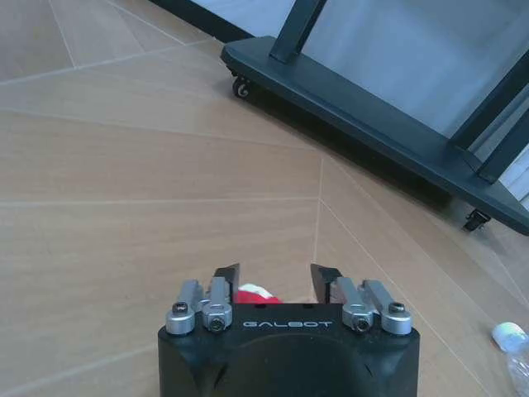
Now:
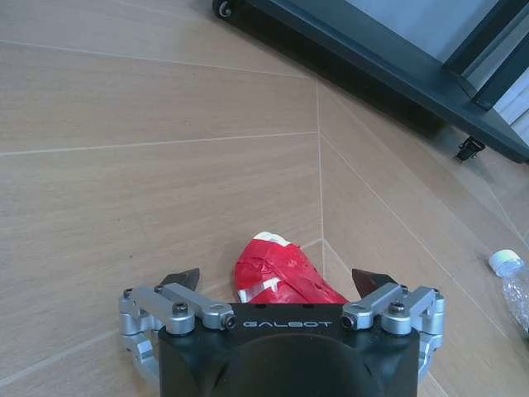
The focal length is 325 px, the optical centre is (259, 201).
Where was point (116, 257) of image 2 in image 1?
[114, 297]
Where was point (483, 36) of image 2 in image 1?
[485, 116]
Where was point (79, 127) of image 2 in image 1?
[101, 185]
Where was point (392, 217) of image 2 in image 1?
[387, 281]
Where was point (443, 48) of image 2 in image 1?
[449, 125]
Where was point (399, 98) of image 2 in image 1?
[406, 169]
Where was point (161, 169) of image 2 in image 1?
[166, 223]
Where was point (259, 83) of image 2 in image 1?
[267, 152]
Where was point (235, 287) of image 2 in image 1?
hidden
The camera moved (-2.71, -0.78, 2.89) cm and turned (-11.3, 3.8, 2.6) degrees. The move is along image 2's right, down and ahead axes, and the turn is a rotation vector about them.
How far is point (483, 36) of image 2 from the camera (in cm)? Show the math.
In image 1: (485, 116)
Lens distortion: small
Without the rotation = (485, 116) rotated by (11.3, -3.8, -2.6) degrees = (464, 38)
Parallax in x = 464 - 483 = -19 px
Pixels from centre = 464 - 259 = 205 px
Depth = (focal length · move right - pixels from centre · move ahead) / parallax = (325 · (-2.71) - 205 · 2.89) / (-19) = (-880.75 - 592.45) / (-19) = -1473.2 / (-19) = 77.5 cm
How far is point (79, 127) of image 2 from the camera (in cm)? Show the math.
In image 1: (101, 185)
Lens distortion: small
Without the rotation = (101, 185) rotated by (11.3, -3.8, -2.6) degrees = (66, 126)
Parallax in x = 66 - 79 = -13 px
Pixels from centre = 66 - 259 = -193 px
Depth = (focal length · move right - pixels from centre · move ahead) / parallax = (325 · (-2.71) - (-193) · 2.89) / (-13) = (-880.75 - (-557.77)) / (-13) = -322.98 / (-13) = 24.8 cm
